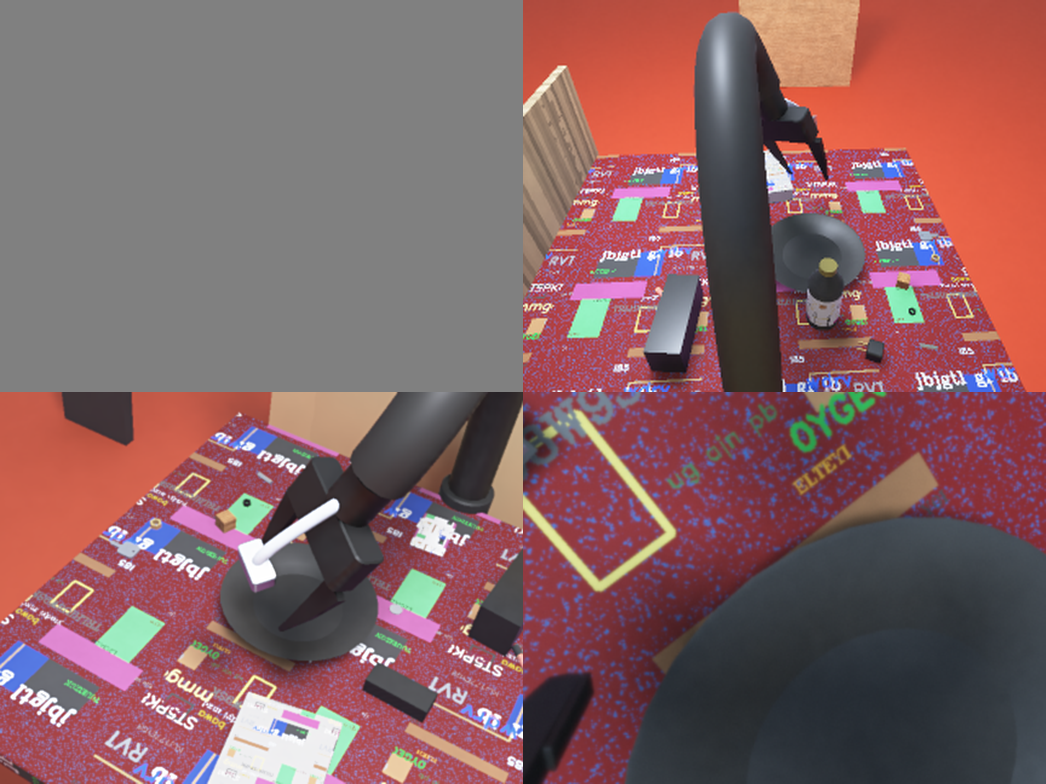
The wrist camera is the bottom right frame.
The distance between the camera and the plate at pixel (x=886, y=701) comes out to 24.9 cm.
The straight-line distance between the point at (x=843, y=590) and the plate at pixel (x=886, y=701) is 5.8 cm.
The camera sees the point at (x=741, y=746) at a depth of 23.4 cm.
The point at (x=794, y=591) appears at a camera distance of 21.5 cm.
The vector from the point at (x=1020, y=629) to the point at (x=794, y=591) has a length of 10.7 cm.
